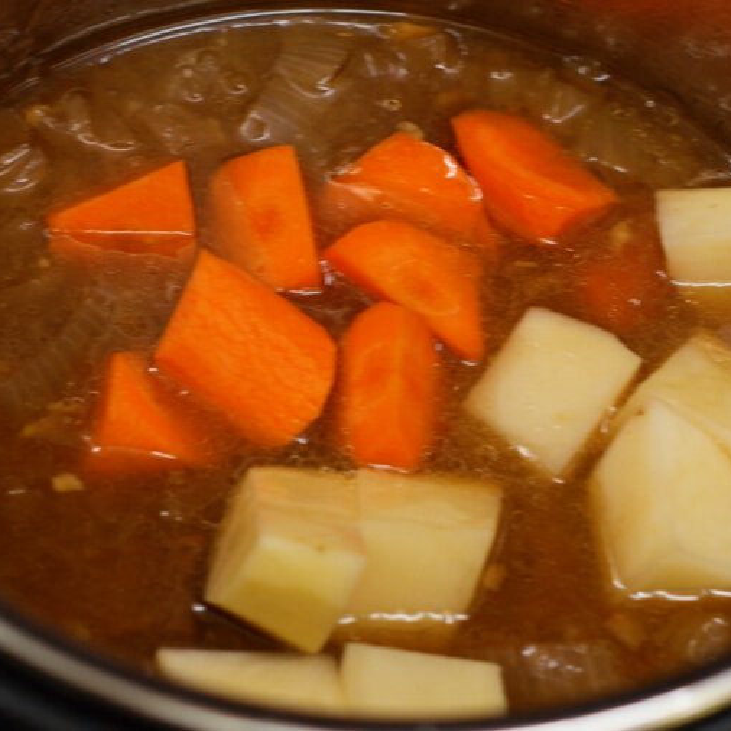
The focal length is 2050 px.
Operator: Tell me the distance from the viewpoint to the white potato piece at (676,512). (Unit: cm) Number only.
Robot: 36.9
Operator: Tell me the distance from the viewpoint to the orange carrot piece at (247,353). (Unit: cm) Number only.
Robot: 38.8
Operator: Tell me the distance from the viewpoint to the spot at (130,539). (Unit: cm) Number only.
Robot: 37.0
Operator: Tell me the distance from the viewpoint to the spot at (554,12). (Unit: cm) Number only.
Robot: 45.7
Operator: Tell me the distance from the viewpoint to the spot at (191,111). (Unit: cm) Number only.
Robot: 43.5
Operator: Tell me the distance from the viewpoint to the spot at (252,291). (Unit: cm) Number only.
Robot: 39.5
